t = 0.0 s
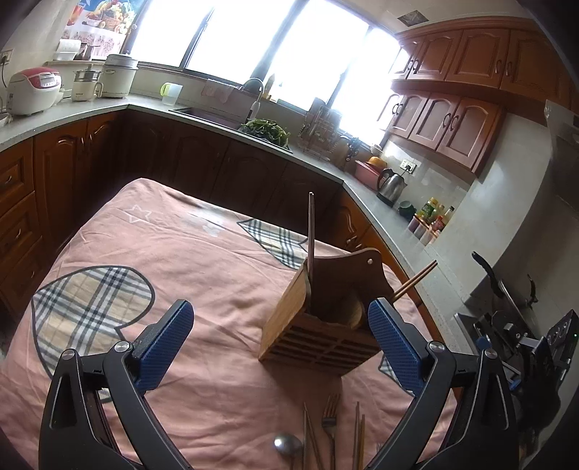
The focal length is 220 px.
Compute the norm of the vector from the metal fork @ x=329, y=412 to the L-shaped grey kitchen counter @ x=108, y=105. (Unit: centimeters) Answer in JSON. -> {"estimate_cm": 149.5}
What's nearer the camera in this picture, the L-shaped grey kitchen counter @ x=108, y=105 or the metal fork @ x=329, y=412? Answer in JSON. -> {"estimate": "metal fork"}
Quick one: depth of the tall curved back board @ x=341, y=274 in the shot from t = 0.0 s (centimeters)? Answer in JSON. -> {"estimate_cm": 26.1}
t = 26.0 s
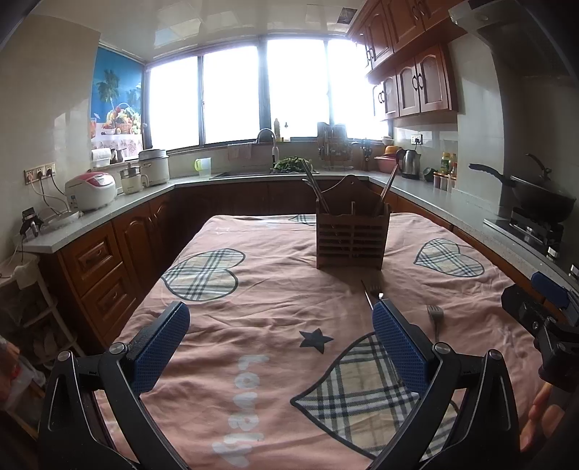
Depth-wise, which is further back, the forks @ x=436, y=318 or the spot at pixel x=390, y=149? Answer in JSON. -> {"estimate": "spot at pixel x=390, y=149"}
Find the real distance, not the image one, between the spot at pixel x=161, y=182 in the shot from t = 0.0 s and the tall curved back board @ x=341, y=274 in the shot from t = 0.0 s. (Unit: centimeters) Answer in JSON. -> {"estimate_cm": 132.8}
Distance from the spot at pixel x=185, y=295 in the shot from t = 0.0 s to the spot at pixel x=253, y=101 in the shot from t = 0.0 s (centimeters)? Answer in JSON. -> {"estimate_cm": 160.2}
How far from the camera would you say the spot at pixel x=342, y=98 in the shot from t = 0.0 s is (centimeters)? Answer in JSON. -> {"estimate_cm": 166.3}
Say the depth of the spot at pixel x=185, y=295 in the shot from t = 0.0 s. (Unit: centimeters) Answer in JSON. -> {"estimate_cm": 29.7}
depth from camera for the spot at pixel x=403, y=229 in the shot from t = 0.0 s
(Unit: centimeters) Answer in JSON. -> {"estimate_cm": 104.0}
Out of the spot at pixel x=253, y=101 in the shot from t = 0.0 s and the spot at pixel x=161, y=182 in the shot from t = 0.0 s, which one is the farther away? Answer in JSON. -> {"estimate": "spot at pixel x=253, y=101 in the shot from t = 0.0 s"}
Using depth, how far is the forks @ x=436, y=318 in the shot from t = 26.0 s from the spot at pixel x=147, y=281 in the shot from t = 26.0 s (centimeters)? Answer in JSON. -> {"estimate_cm": 140.2}
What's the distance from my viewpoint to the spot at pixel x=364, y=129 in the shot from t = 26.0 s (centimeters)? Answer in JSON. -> {"estimate_cm": 196.4}
